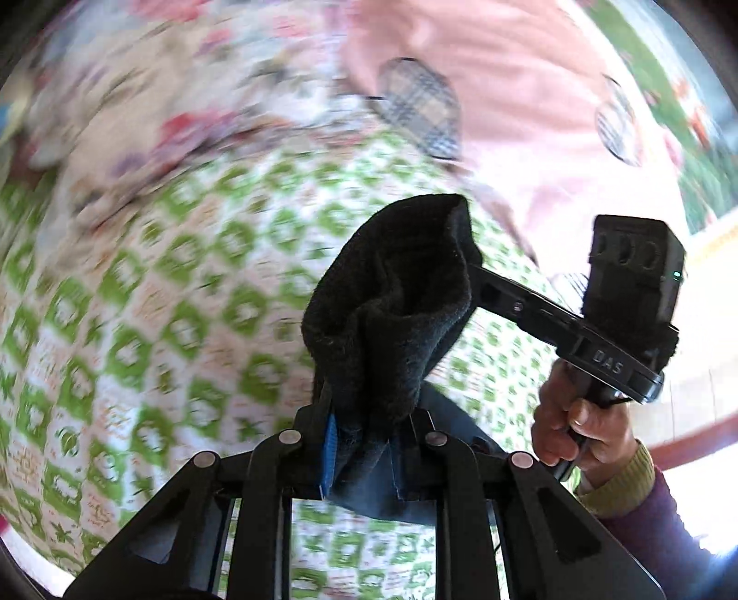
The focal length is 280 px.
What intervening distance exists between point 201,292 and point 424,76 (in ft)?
1.407

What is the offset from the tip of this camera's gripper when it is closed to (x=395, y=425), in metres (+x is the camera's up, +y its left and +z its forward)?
(-0.006, -0.012, -0.036)

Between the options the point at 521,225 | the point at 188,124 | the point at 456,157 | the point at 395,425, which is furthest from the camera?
the point at 521,225

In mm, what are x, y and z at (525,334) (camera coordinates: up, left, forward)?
(-50, -334, 516)

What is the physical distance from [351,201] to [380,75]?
252 mm

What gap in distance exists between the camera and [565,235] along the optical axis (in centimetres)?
45.7

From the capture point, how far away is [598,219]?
155 mm

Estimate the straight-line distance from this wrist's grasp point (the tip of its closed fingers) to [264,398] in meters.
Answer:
0.138

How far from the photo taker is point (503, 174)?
1.319ft

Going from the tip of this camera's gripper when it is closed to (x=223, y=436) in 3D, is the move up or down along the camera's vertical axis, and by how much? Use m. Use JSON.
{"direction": "down", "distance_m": 0.070}

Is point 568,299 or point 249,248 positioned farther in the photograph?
point 568,299

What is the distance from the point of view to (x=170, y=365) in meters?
0.185

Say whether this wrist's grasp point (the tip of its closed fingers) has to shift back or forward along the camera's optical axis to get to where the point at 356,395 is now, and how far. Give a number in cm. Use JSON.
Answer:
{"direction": "back", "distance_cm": 3.8}

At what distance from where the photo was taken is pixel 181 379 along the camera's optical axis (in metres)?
0.189

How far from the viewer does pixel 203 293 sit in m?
0.221

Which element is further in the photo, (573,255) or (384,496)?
(573,255)

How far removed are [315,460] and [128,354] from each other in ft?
0.642

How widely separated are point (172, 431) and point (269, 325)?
13.2 centimetres

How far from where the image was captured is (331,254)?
0.307 m

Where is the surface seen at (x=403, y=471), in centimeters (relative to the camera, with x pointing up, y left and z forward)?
(-4.6, -1.2, 7.1)

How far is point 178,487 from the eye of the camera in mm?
52

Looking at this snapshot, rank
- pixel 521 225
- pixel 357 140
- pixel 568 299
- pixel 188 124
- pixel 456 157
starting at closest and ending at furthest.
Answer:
1. pixel 188 124
2. pixel 357 140
3. pixel 456 157
4. pixel 521 225
5. pixel 568 299

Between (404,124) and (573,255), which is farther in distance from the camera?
(573,255)

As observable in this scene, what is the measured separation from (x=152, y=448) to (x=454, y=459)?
219 mm

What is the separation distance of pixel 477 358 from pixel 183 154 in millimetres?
467

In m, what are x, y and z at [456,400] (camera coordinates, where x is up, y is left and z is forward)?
(-0.124, -0.128, 0.360)

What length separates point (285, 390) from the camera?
244mm
